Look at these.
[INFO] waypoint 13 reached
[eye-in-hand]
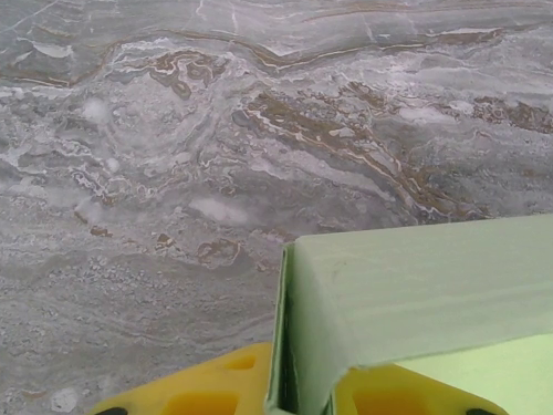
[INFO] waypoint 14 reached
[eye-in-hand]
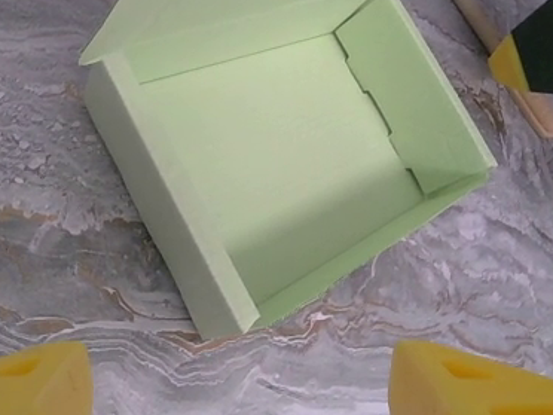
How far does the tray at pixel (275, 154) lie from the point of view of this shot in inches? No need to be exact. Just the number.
10
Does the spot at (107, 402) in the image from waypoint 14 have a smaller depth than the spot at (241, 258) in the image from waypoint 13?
yes
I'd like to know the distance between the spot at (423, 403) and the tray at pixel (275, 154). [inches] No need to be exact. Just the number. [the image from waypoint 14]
7
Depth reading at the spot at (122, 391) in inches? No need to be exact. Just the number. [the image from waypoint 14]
8
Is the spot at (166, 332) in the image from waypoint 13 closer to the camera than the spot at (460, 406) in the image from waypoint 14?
no
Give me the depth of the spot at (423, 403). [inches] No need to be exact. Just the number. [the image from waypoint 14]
3
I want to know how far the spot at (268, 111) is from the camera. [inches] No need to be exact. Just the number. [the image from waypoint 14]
10
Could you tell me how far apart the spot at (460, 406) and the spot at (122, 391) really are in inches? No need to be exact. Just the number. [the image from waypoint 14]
6
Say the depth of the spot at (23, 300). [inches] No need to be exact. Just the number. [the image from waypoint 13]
8
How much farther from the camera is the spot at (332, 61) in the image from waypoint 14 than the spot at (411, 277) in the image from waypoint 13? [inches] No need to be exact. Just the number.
9
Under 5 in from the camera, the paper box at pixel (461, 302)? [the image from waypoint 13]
yes
